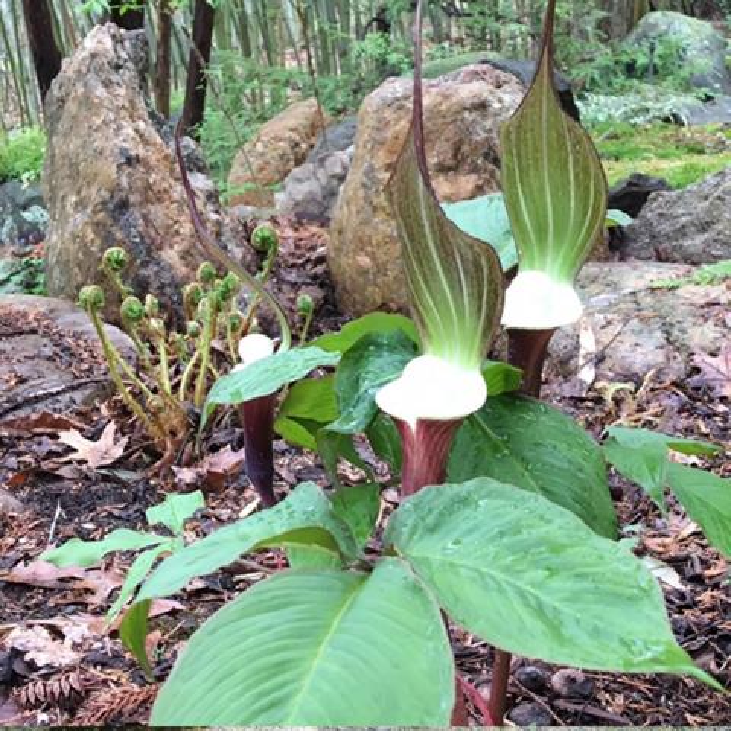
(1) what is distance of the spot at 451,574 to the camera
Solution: 67.1 centimeters
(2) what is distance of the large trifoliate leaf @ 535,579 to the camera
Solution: 65.9 centimeters
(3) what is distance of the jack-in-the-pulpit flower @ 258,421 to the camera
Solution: 91.9 centimeters
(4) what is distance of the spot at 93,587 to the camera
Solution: 128.8 centimeters
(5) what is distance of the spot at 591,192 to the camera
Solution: 78.0 centimeters
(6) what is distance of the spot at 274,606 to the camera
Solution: 66.9 centimeters
